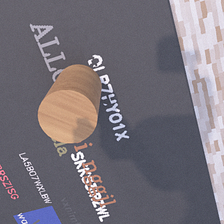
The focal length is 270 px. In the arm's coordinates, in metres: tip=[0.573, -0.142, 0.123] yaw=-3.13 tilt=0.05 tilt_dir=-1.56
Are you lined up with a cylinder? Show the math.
Cylinder: pixel (71, 105)
Going straight down, the gripper lands at: (117, 69)
Gap right in the image ≈ -0.030 m
Gap up in the image ≈ -0.006 m
Image right, in the arm's axes = (cos(yaw), sin(yaw)) = (cos(-3.13), sin(-3.13)) = (-1.000, -0.012)
Image up, in the arm's axes = (-sin(yaw), cos(yaw)) = (0.012, -1.000)
Move = gap right · image right + gap up · image up = -0.030 · (-1.000, -0.012) + (-0.006) · (0.012, -1.000) = (0.030, 0.006) m
New position = tip + move = (0.573, -0.142) + (0.030, 0.006) = (0.603, -0.136) m
Length of the move = √(0.030² + 0.006²) = 0.031 m
Lined up (within 0.02 m)? 0.031 ≥ 0.02, so no
